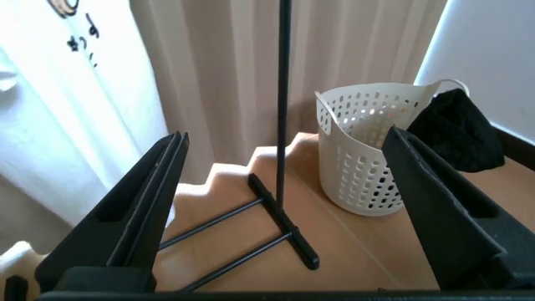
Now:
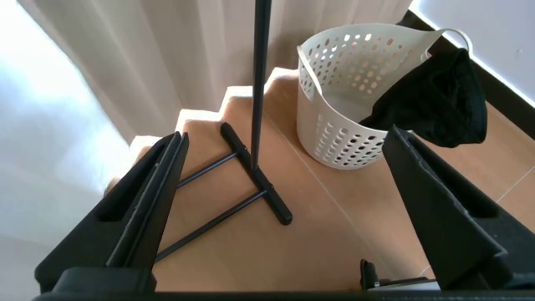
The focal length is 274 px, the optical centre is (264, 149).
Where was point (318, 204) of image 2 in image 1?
[345, 249]
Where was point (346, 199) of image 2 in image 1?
[376, 245]
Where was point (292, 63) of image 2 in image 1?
[313, 128]
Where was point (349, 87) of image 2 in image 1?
[366, 144]
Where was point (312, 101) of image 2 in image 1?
[330, 135]
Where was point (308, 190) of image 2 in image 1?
[335, 235]
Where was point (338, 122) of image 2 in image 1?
[356, 150]
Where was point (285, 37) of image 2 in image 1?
[306, 103]
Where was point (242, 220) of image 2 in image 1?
[266, 262]
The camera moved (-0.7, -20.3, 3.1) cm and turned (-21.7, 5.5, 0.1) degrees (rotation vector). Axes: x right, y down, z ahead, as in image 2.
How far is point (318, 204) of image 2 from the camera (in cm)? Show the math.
In image 1: (345, 249)
Lens distortion: small
With the camera's turn undone = (345, 249) rotated by (21.7, -5.5, -0.1) degrees = (313, 140)
Shift in y = 140 - 204 = -64 px
Pixels from centre = 140 - 149 = -9 px
Depth = (focal length * move down - pixels from centre * move ahead) / shift = (274 * (-20.3) - (-9) * 3.1) / (-64) = (-5562.2 - (-27.9)) / (-64) = -5534.3 / (-64) = 86.5 cm
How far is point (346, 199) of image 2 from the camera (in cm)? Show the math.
In image 1: (376, 245)
Lens distortion: small
With the camera's turn undone = (376, 245) rotated by (21.7, -5.5, -0.1) degrees = (341, 136)
Shift in y = 136 - 199 = -63 px
Pixels from centre = 136 - 149 = -13 px
Depth = (focal length * move down - pixels from centre * move ahead) / shift = (274 * (-20.3) - (-13) * 3.1) / (-63) = (-5562.2 - (-40.3)) / (-63) = -5521.9 / (-63) = 87.6 cm
